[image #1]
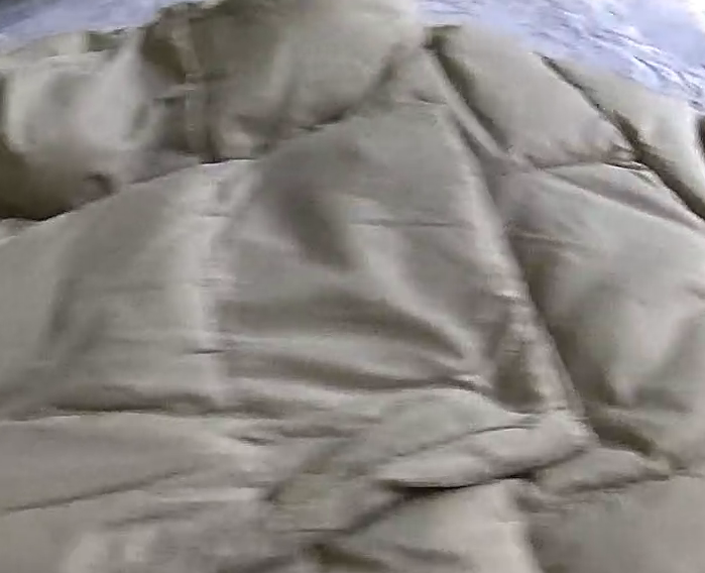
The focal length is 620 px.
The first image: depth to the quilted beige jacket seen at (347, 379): 18.0 centimeters
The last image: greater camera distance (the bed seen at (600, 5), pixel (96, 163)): The bed seen at (600, 5)
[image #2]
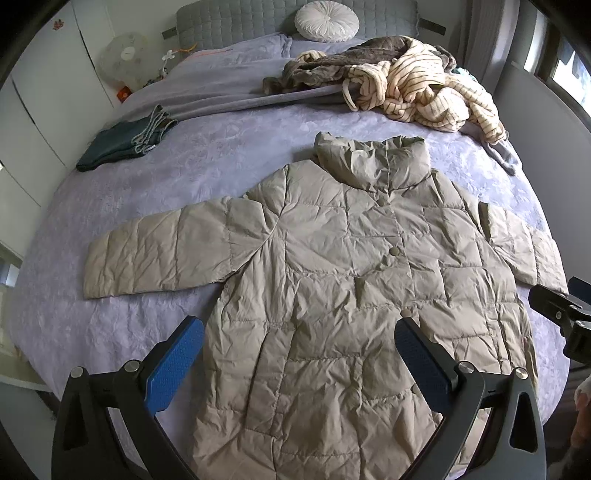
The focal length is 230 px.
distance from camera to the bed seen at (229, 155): 48.2 centimeters
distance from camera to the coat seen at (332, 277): 31.8 centimeters
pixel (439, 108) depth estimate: 45.0 centimeters
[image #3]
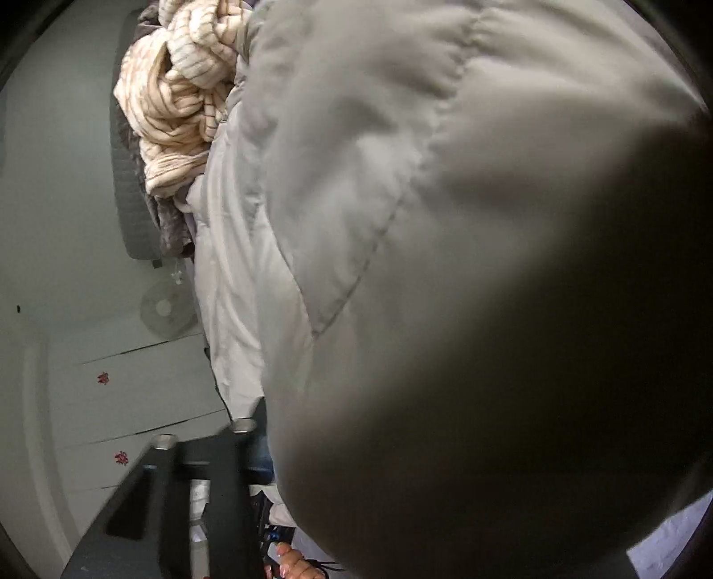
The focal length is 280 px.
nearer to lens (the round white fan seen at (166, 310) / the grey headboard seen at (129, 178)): The grey headboard
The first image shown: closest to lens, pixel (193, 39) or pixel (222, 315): Pixel (222, 315)
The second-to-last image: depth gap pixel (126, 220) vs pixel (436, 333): 14.8 centimeters
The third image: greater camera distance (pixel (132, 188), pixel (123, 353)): Pixel (123, 353)
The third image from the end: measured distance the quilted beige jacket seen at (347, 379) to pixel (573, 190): 11.6 centimeters
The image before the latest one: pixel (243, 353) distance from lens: 26.7 centimeters
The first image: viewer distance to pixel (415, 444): 17.2 centimeters
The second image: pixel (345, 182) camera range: 39.8 centimeters
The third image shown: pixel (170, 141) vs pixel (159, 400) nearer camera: Pixel (170, 141)
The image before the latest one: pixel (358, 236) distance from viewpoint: 36.0 centimeters
